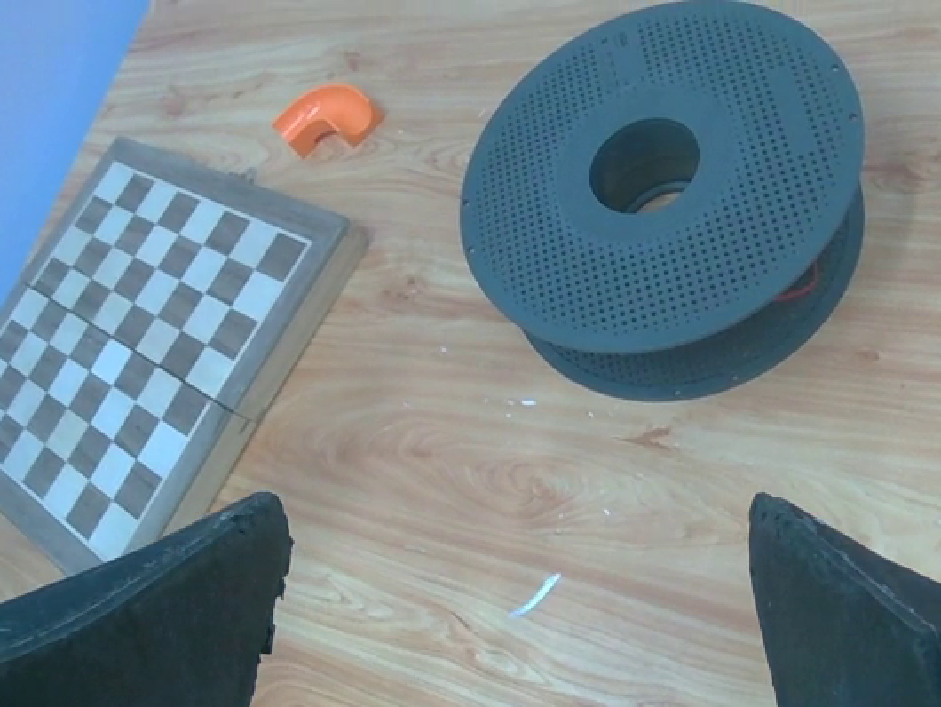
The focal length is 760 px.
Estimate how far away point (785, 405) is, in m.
0.371
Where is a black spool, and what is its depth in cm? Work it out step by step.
Position in the image: (695, 102)
Opposite edges: (462, 199), (861, 199)
Apparent size = 861 - 462 = 399 px
Real size ≈ 19.5 cm
Distance = focal length × real size / apparent size = 760 × 19.5 / 399 = 37.1 cm
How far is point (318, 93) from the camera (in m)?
0.552
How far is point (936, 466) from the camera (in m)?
0.337
